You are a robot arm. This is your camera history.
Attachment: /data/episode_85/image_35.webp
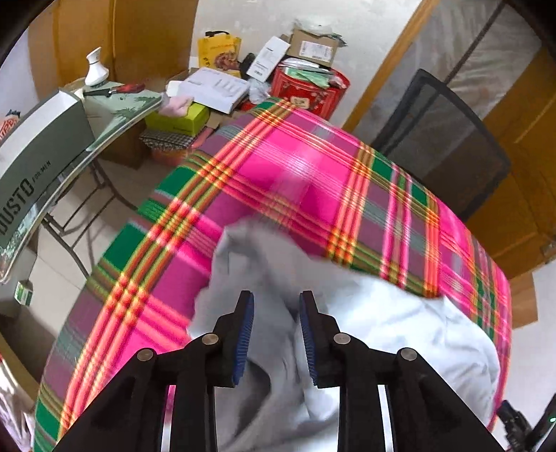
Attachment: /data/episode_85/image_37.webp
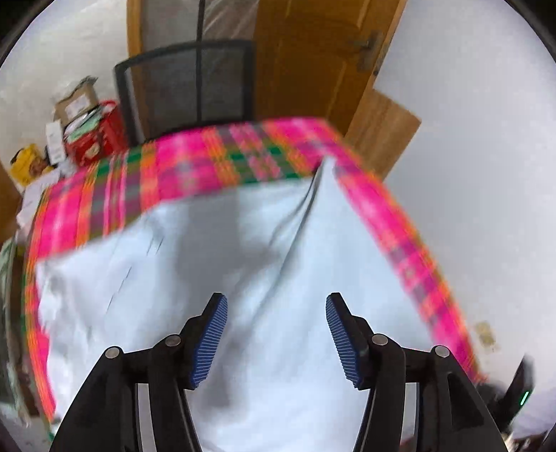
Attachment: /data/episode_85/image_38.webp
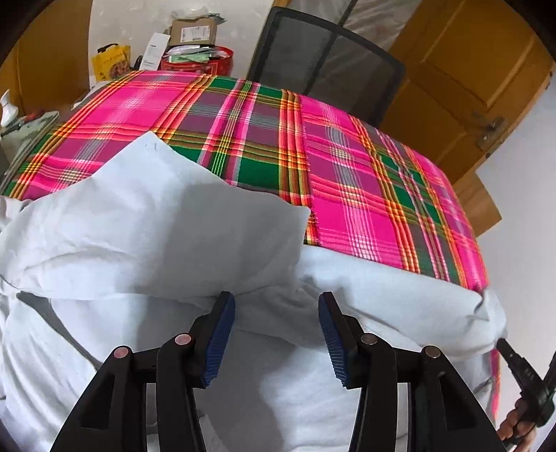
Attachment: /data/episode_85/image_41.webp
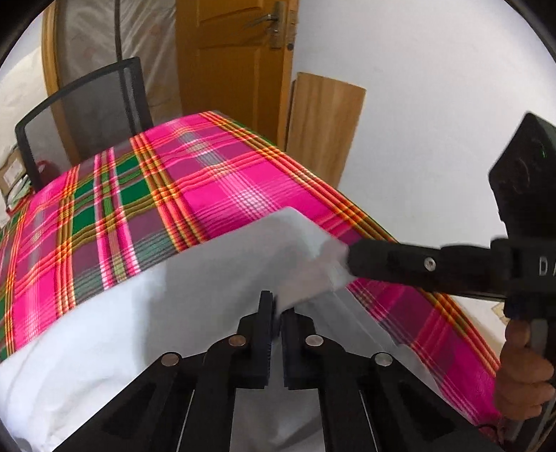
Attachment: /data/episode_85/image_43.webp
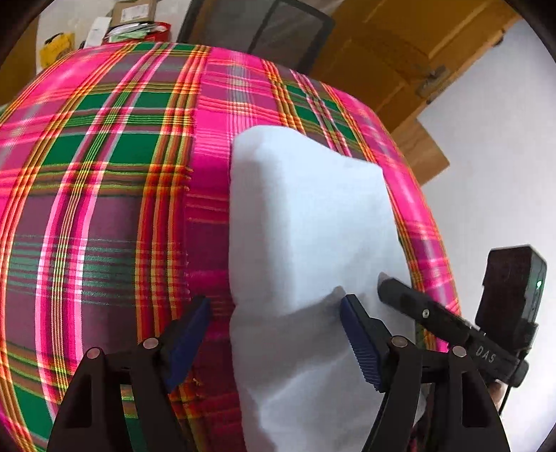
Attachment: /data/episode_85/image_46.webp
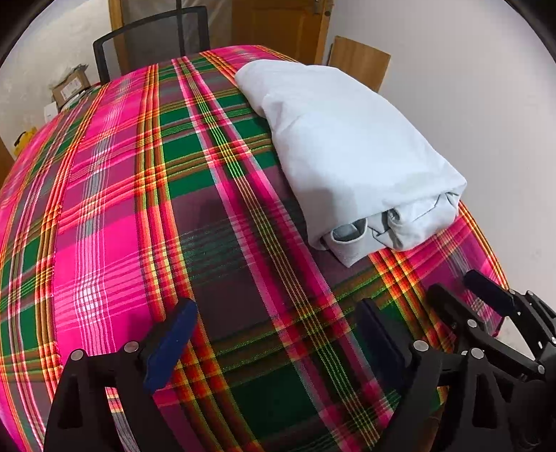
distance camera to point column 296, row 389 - 8.2 cm
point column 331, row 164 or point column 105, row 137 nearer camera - point column 331, row 164
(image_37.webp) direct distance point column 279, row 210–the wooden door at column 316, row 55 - 92.6 cm
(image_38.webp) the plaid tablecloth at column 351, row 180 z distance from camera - 23.7 cm
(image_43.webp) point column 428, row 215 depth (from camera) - 31.7 cm
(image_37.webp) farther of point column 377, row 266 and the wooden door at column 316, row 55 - the wooden door at column 316, row 55
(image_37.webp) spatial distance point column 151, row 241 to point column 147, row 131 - 123.8 cm
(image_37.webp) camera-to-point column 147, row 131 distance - 110.7 cm
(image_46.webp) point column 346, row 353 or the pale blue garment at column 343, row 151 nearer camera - point column 346, row 353
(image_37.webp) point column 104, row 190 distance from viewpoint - 30.9 cm
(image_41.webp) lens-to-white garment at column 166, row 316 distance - 12.4 cm
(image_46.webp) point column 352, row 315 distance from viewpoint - 10.4 cm
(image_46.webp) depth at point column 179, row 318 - 8.5 cm
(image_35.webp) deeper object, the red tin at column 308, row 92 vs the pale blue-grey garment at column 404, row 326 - the red tin
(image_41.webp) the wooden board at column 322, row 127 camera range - 83.7 cm
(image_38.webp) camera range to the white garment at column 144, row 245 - 12.1 cm
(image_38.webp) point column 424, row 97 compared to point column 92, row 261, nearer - point column 92, row 261
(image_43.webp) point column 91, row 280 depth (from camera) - 8.6 cm
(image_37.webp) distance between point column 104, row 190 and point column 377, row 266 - 48.9 cm
